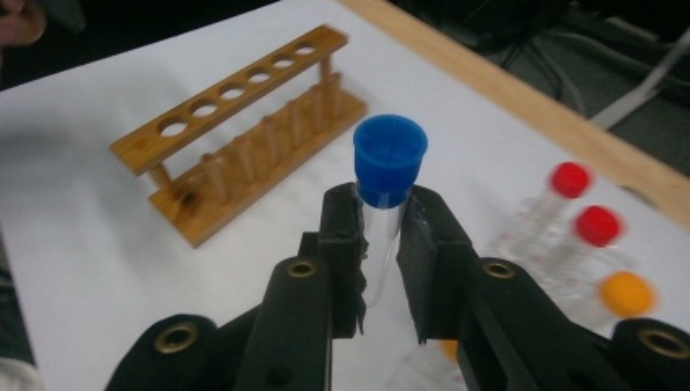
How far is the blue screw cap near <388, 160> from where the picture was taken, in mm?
71 mm.
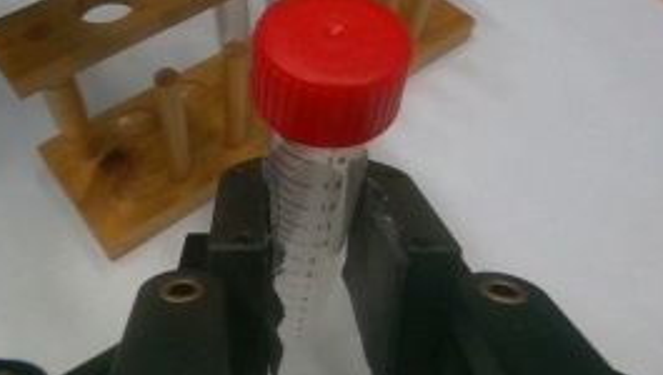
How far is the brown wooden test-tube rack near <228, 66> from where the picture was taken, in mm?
206 mm.
